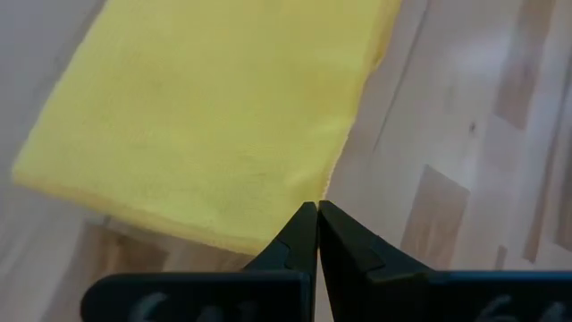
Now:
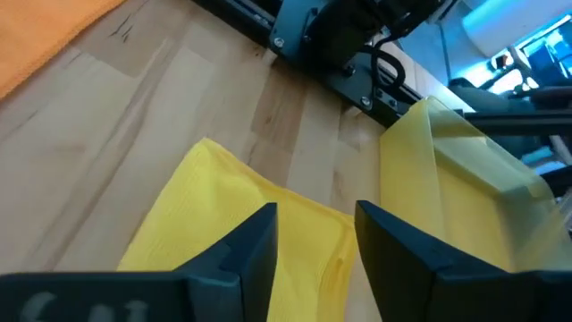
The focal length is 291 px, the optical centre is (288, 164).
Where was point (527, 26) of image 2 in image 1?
out of view
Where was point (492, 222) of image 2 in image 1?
out of view
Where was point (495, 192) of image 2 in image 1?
out of view
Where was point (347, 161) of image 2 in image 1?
out of view
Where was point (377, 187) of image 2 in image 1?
out of view
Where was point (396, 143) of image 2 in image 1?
out of view
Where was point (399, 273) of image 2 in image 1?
on the gripper
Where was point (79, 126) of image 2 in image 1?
out of view
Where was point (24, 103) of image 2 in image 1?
out of view
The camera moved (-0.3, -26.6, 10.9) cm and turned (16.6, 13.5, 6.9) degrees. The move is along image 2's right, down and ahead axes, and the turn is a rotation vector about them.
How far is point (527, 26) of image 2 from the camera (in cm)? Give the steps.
In image 1: out of view, so can't triangulate
Estimated depth ≈ 287.3 cm
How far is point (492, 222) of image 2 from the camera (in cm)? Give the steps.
In image 1: out of view, so can't triangulate
Estimated depth ≈ 37.9 cm
